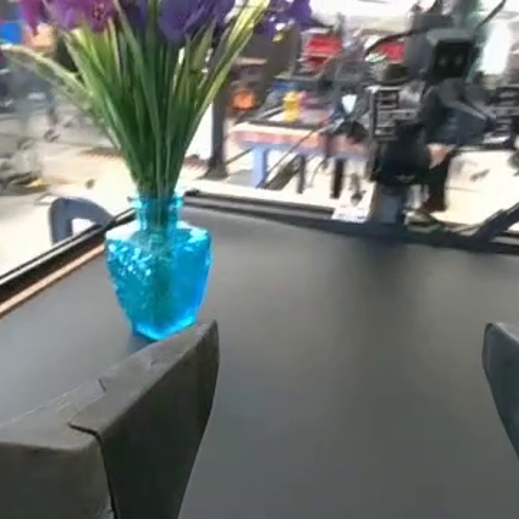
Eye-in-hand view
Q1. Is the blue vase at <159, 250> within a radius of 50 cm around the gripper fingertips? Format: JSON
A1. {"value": true}

